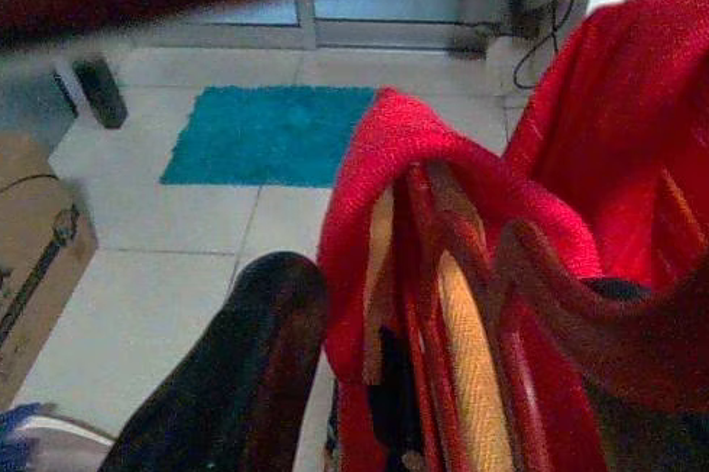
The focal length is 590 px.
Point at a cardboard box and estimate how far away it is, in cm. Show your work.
Position in the image: (15, 243)
Edge pixels: (15, 135), (15, 393)
Span in pixels = 393 - 135 = 258 px
Real span ≈ 38.0 cm
Distance = focal length × real span / span in pixels = 590 × 38.0 / 258 = 86.9 cm
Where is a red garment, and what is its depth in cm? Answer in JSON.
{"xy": [635, 64], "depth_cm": 21.4}
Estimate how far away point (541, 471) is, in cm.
10.3
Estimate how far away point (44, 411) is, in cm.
82.4
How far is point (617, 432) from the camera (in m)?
0.076
